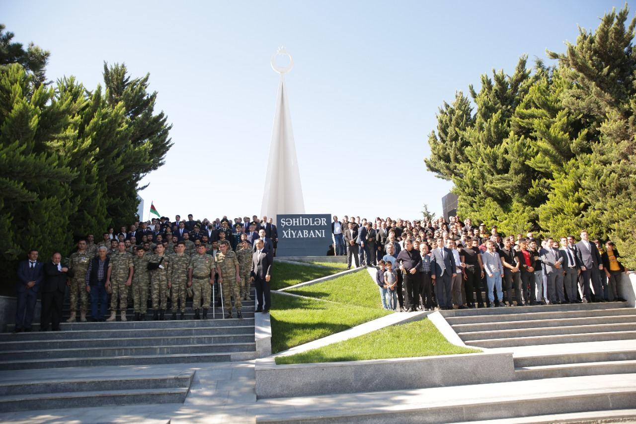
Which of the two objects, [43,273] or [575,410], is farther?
[43,273]

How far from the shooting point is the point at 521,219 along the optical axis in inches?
815

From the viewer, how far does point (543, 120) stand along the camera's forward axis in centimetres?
1950

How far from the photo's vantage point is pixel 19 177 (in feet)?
32.0

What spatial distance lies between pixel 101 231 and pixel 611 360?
14021 mm

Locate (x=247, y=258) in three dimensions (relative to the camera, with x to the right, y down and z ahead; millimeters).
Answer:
(-1964, 1305, 12117)

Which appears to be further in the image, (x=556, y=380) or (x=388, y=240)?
(x=388, y=240)

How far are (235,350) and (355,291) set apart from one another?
17.7 ft

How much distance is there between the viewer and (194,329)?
972 centimetres

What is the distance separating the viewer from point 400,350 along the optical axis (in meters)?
8.25

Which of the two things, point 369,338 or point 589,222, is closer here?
point 369,338

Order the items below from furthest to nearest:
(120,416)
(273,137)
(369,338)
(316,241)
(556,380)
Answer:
(273,137), (316,241), (369,338), (556,380), (120,416)

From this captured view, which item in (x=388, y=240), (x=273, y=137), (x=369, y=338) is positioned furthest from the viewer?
(x=273, y=137)

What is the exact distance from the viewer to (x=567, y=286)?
1202 cm

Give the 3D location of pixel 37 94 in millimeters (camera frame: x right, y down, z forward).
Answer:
(-6977, -2917, 10789)

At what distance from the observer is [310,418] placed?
589 centimetres

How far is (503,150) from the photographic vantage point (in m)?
22.2

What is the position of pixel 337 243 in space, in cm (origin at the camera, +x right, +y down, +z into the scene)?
(84, 135, 1867)

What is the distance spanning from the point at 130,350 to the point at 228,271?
2.81m

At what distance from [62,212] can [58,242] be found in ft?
2.96

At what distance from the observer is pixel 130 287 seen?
1096cm

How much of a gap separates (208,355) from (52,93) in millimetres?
8344

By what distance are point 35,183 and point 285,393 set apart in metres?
7.94
